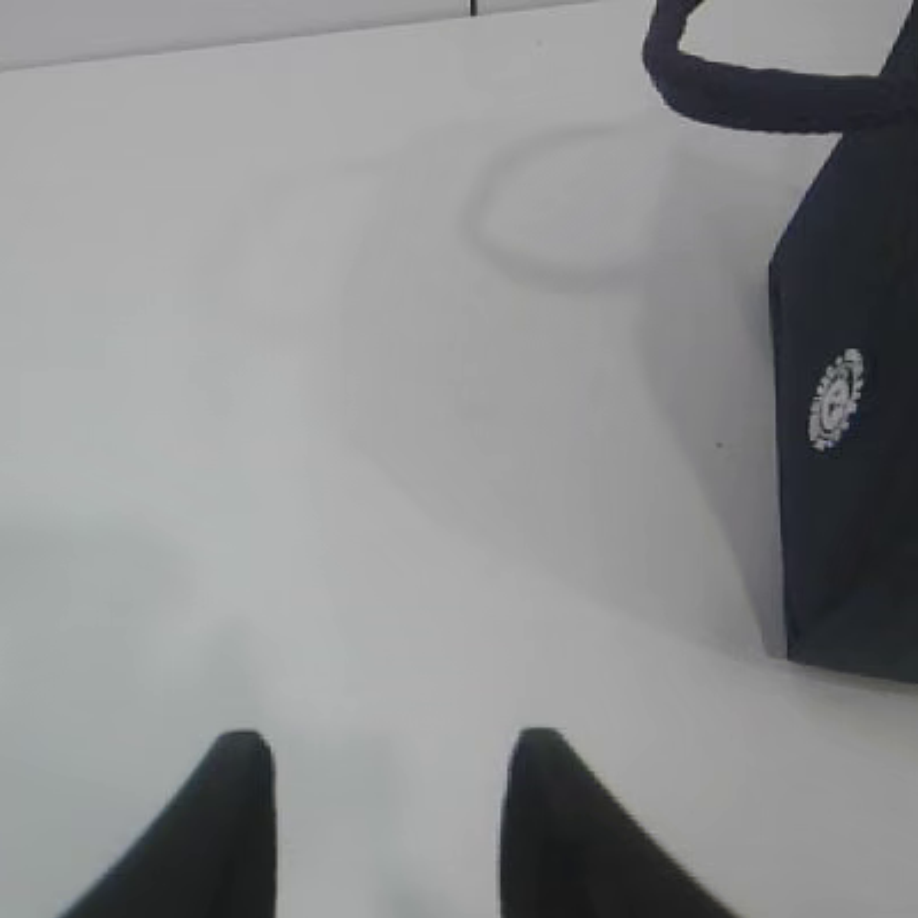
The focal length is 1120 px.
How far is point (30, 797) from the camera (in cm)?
38.1
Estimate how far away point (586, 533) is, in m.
0.434
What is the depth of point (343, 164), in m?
0.584
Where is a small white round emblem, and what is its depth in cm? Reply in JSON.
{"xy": [836, 400], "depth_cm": 36.9}
